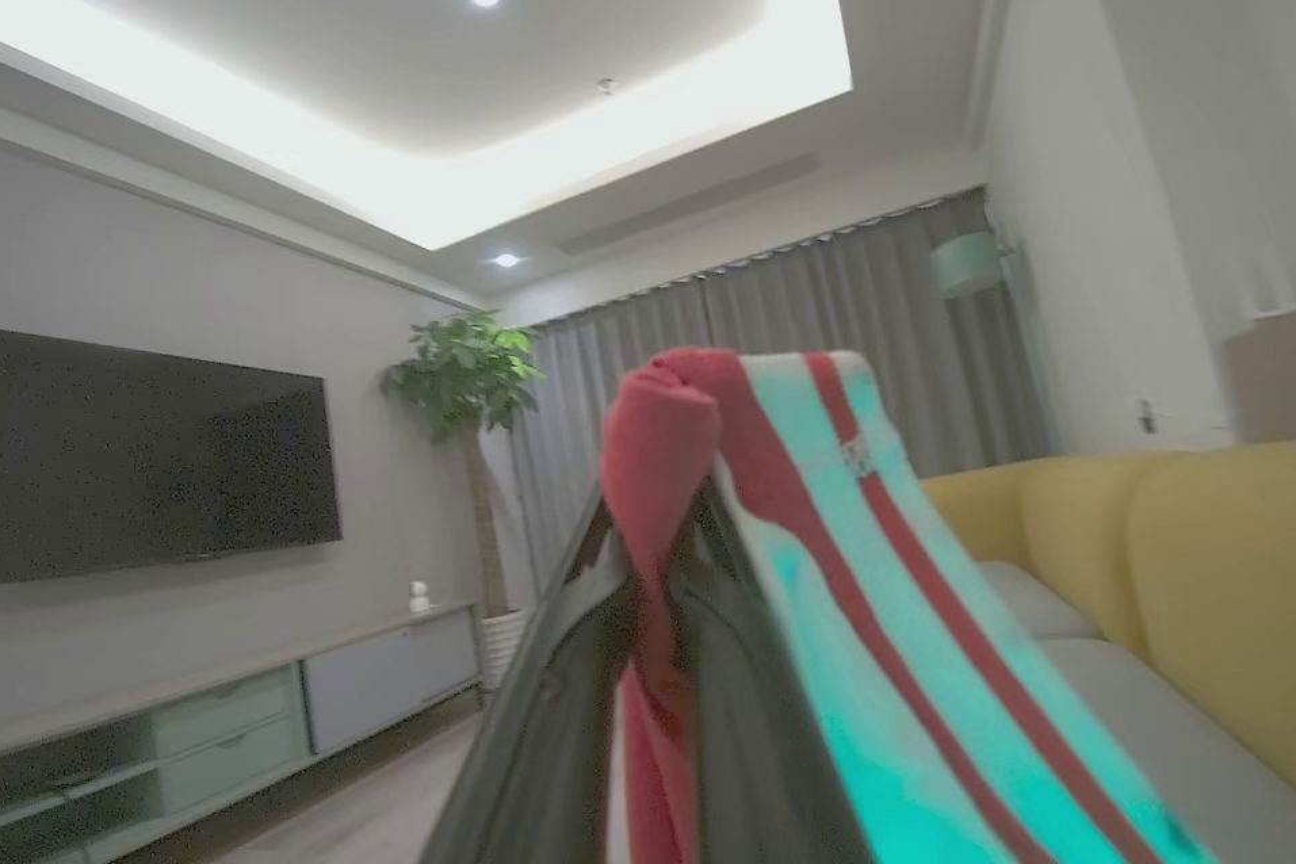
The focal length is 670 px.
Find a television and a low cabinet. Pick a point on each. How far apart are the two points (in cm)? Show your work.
Television: pixel (153, 457), depth ≈ 216.4 cm
Low cabinet: pixel (186, 729), depth ≈ 181.4 cm
Offset across the image ≈ 82.2 cm
Depth offset = 216.4 - 181.4 = 35.0 cm
Straight-line distance = sqrt(offset across the image^2 + depth offset^2) = sqrt(82.2^2 + 35.0^2) = 89.3 cm
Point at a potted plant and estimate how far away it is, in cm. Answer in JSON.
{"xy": [465, 385], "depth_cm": 342.9}
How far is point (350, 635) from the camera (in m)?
2.416
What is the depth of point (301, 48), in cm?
238.2
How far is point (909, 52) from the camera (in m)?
2.668
